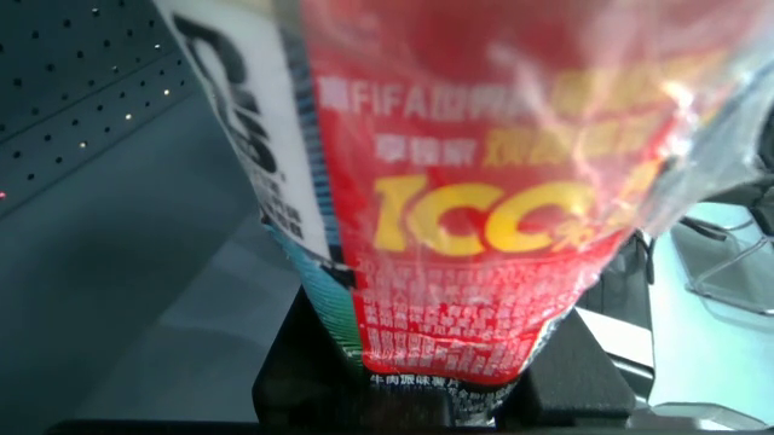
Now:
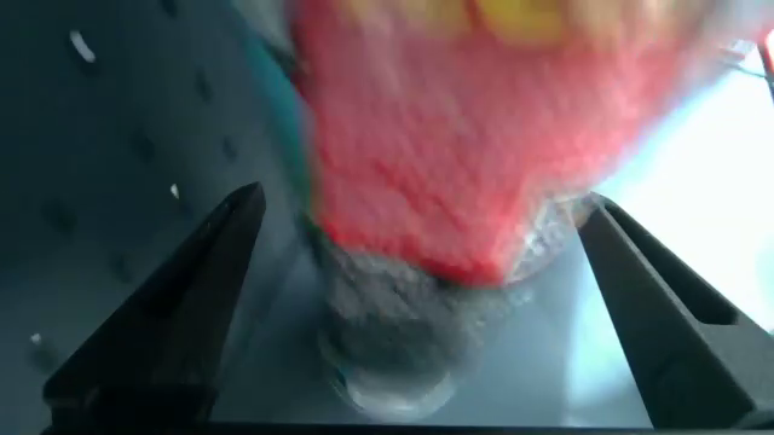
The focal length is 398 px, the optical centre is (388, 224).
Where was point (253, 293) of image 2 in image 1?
[68, 166]
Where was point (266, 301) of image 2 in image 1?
[76, 173]
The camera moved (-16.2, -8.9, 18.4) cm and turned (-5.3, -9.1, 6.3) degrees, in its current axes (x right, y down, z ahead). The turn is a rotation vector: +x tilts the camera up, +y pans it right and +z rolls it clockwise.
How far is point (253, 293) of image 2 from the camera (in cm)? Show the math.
Match in image 1: (68, 166)
Lens distortion: small
Corrected for the turn = (68, 166) rotated by (5.3, 9.1, -6.3) degrees = (152, 165)
Parallax in y = 165 − 293 = -128 px
Pixels from centre = 165 − 224 = -59 px
Depth = (focal length × move down − pixels from centre × move ahead) ÷ parallax = (398 × (-8.9) − (-59) × 18.4) ÷ (-128) = (-3542.2 − (-1085.6)) ÷ (-128) = -2456.6 ÷ (-128) = 19.2 cm
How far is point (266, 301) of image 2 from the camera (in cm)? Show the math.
Match in image 1: (76, 173)
Lens distortion: small
Corrected for the turn = (76, 173) rotated by (5.3, 9.1, -6.3) degrees = (159, 171)
Parallax in y = 171 − 301 = -130 px
Pixels from centre = 171 − 224 = -53 px
Depth = (focal length × move down − pixels from centre × move ahead) ÷ parallax = (398 × (-8.9) − (-53) × 18.4) ÷ (-130) = (-3542.2 − (-975.2)) ÷ (-130) = -2567 ÷ (-130) = 19.7 cm
